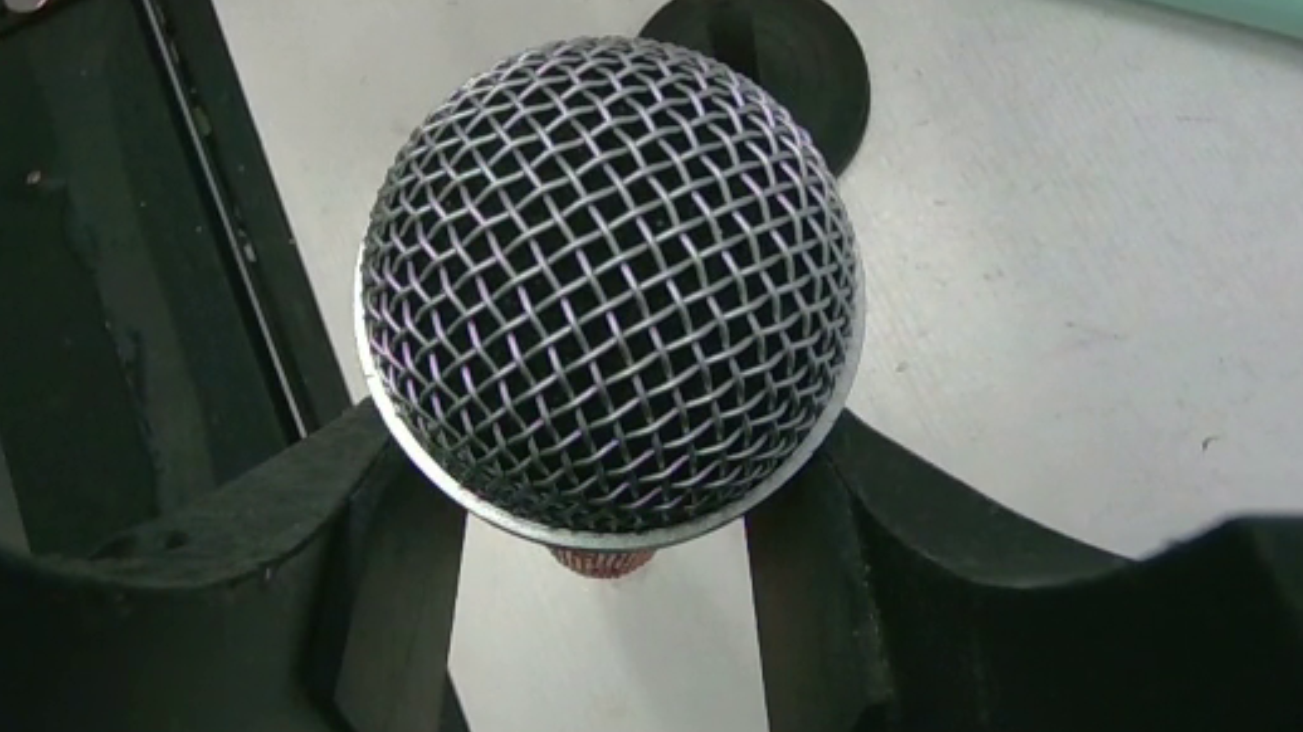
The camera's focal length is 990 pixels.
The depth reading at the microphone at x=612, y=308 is 9 cm.
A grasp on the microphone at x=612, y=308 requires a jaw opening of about 5 cm.
